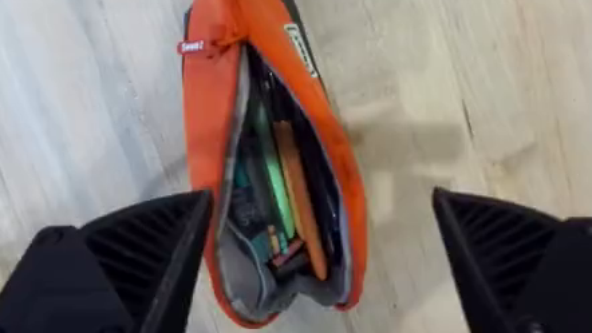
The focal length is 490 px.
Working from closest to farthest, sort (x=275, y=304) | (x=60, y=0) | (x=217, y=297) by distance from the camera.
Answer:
1. (x=217, y=297)
2. (x=275, y=304)
3. (x=60, y=0)

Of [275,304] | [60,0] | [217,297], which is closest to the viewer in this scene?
[217,297]

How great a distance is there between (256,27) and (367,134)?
13.5 centimetres

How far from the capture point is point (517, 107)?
363 millimetres

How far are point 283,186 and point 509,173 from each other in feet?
0.578

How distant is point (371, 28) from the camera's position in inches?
13.98

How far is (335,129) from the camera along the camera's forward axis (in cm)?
27.2

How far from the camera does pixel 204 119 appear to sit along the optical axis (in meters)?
0.287

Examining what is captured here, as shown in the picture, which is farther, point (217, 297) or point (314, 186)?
point (314, 186)

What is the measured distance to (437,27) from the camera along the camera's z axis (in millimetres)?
355

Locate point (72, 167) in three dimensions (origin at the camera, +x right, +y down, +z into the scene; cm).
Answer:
(-16.2, 0.1, 36.4)

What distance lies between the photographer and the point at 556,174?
1.211ft

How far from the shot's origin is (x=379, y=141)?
1.196 ft

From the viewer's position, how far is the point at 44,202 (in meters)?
0.366

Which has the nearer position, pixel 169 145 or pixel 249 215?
pixel 249 215

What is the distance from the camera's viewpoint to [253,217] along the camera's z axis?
33.6 cm

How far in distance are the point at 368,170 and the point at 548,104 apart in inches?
5.71

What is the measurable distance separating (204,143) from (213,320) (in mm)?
161

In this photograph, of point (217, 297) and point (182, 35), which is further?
point (182, 35)

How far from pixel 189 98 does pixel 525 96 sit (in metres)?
0.246

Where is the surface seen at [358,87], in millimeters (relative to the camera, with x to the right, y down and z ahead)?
(46, -58, 360)

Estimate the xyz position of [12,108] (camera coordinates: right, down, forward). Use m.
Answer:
(-0.202, -0.041, 0.358)

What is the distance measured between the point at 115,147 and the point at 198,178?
0.350 feet
